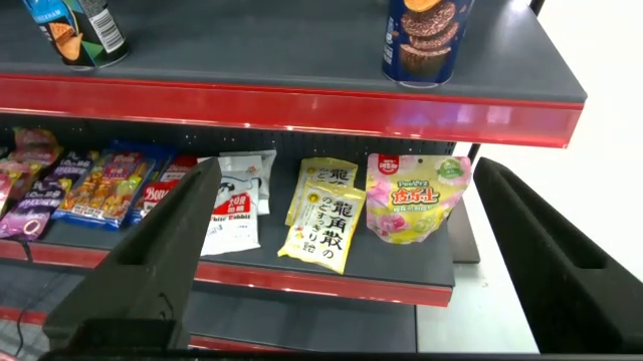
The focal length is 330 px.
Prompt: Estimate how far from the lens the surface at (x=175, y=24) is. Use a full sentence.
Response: The surface at (x=175, y=24) appears at a camera distance of 39.9 centimeters.

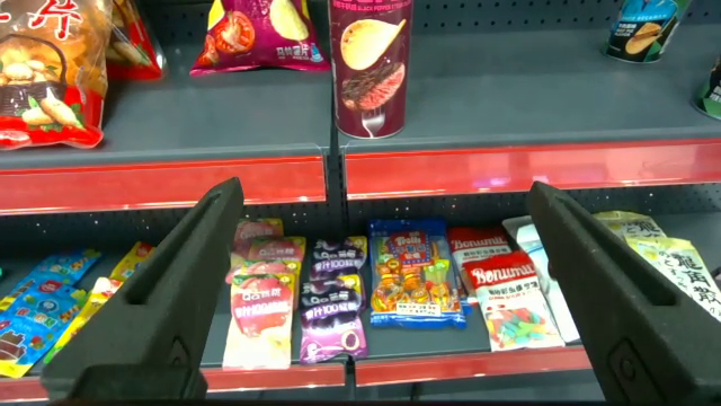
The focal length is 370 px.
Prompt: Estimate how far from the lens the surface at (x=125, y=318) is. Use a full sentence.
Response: The surface at (x=125, y=318) appears at a camera distance of 7.4 centimeters.

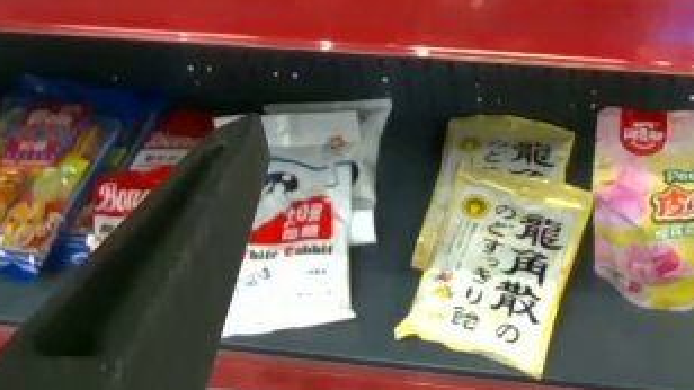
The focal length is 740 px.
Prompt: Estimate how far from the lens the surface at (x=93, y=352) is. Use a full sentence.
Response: The surface at (x=93, y=352) appears at a camera distance of 8.8 centimeters.

